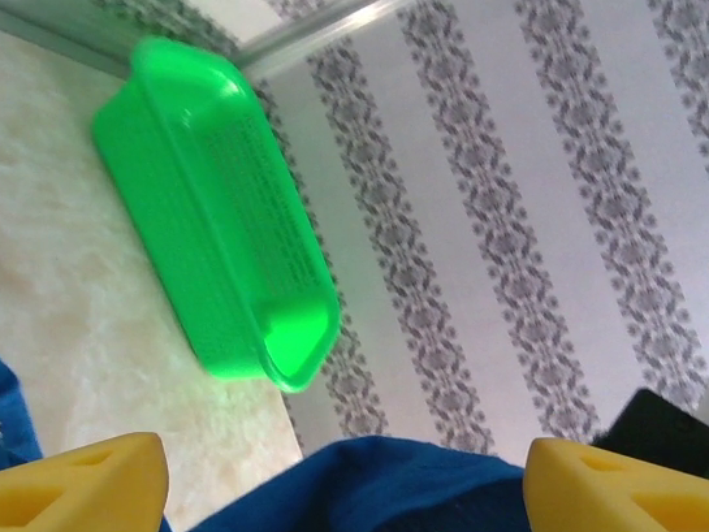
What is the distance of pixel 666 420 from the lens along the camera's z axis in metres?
0.181

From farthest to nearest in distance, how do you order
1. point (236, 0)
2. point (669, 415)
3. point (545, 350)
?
point (545, 350) → point (236, 0) → point (669, 415)

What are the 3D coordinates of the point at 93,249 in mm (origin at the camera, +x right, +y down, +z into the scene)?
(-234, -15, 449)

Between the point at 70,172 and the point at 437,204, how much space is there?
0.430m

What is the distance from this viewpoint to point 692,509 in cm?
7.2

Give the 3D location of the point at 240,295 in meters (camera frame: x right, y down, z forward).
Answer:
(-0.106, 0.028, 0.469)

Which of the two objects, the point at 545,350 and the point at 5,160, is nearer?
the point at 5,160

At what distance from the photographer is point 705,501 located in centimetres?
7.0

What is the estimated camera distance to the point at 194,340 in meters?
0.523

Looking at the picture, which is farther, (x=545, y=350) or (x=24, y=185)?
(x=545, y=350)

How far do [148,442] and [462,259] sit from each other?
61.9 centimetres

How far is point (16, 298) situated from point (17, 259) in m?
0.031

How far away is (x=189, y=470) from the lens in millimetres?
470

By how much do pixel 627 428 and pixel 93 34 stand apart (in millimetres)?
606

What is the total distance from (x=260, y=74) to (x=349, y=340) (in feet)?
1.300

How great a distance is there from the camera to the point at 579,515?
0.075m

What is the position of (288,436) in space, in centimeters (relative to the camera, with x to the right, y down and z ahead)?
(-8.7, 22.3, 66.3)

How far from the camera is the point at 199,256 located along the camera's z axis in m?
0.478

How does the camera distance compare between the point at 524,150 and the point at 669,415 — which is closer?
the point at 669,415

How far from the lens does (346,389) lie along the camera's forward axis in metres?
0.735

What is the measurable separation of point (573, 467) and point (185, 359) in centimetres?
49.2

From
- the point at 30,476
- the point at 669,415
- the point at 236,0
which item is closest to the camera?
the point at 30,476

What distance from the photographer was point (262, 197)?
2.288ft
